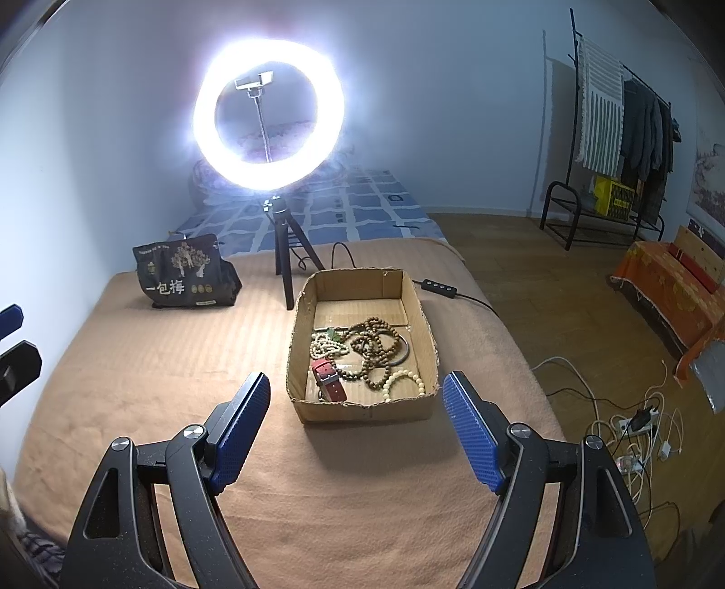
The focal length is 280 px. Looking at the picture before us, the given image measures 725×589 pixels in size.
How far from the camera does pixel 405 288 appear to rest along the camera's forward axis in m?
0.472

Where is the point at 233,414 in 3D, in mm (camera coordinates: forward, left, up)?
(81, 41, -38)

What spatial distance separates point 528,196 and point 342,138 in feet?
4.928

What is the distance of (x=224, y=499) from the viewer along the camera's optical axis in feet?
0.760

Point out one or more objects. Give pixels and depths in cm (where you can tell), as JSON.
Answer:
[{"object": "power strip", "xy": [635, 426]}, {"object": "cream bead bracelet", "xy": [405, 378]}, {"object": "black snack bag", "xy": [183, 276], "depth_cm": 48.6}, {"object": "tripod", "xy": [283, 271], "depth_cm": 49.7}, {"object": "shallow cardboard box", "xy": [313, 290], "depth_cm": 48.2}, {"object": "red watch strap", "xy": [328, 380], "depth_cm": 30.0}]

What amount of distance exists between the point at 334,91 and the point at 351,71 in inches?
52.84

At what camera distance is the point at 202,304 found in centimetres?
50.7

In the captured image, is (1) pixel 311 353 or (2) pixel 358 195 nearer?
(1) pixel 311 353

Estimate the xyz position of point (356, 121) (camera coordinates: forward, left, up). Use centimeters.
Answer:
(139.6, 0.1, 105.4)

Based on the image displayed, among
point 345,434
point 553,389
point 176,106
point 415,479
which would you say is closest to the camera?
point 415,479

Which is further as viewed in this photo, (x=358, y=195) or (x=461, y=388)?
(x=358, y=195)

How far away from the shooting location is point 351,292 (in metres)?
0.499

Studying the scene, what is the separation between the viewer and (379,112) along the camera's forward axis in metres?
1.369

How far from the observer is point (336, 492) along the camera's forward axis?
24.9cm

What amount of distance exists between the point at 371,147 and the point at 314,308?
55.12 inches

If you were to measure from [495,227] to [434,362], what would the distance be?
1.620 metres

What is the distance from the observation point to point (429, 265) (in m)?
0.613

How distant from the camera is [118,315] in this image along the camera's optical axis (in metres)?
0.497
